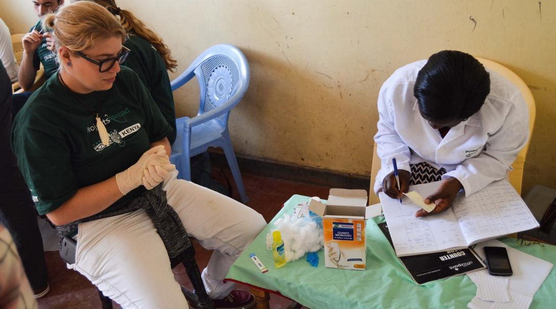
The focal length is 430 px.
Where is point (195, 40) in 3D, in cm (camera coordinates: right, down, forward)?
(-54, -75, 282)

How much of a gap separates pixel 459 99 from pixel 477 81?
3.3 inches

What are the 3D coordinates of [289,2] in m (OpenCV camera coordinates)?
(0.07, -0.85, 2.39)

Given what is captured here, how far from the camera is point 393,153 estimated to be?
5.77 feet

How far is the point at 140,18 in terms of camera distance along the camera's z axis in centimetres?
292

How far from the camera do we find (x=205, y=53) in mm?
2744

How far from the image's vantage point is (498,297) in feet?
3.92

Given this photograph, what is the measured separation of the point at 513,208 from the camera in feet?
4.64

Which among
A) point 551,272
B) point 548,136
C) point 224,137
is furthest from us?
point 224,137

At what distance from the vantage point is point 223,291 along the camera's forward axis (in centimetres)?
194

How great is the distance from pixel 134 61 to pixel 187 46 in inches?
37.1

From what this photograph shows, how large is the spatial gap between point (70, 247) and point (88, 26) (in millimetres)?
764

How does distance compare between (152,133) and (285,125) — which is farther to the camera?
(285,125)

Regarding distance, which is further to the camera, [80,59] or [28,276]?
[28,276]

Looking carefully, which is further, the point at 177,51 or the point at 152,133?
the point at 177,51

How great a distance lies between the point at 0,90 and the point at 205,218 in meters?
1.09

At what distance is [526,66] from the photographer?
78.0 inches

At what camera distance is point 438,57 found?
57.6 inches

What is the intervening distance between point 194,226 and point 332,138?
1.27 m

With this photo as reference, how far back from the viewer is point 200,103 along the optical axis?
288cm

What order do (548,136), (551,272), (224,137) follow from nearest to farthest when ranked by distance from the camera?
(551,272), (548,136), (224,137)

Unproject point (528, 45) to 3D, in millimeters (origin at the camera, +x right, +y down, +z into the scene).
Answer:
(1129, -494, 1935)

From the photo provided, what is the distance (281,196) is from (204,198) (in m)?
1.17
